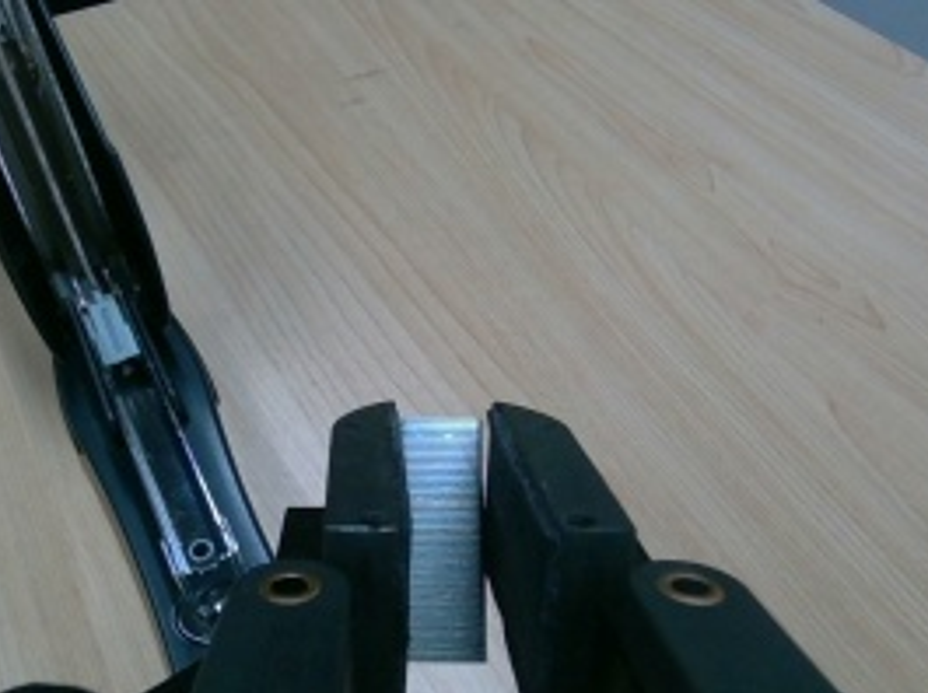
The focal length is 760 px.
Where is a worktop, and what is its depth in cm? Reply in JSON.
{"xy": [723, 264], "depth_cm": 33.3}
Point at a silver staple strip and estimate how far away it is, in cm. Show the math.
Pixel: (442, 533)
Opposite edges: (440, 417), (445, 659)
Span in pixels = √((445 - 440)² + (659 - 417)²) = 242 px
Physical span ≈ 3.2 cm
Depth = focal length × physical span / span in pixels = 760 × 3.2 / 242 = 10.0 cm
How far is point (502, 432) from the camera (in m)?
0.096
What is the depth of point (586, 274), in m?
0.329
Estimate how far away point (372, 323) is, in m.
0.313
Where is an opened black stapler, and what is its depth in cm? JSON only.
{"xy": [134, 421], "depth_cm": 23.6}
